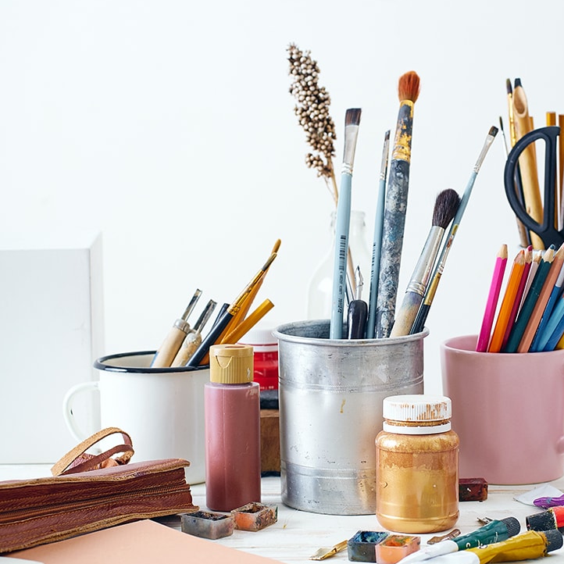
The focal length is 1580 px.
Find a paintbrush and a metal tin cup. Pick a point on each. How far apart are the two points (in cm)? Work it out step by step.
Paintbrush: at (395, 205), depth ≈ 92.4 cm
Metal tin cup: at (338, 412), depth ≈ 90.6 cm
Difference across the image ≈ 12.4 cm
Depth difference = 92.4 - 90.6 = 1.8 cm
Total distance = √(difference across the image² + depth difference²) = √(12.4² + 1.8²) = 12.5 cm
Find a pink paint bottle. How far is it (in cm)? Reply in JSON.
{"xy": [232, 429], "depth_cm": 91.3}
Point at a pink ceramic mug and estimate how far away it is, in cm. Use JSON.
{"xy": [516, 410], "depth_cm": 96.7}
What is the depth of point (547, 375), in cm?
97.0
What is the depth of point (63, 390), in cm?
104.7
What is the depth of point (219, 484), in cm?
91.8
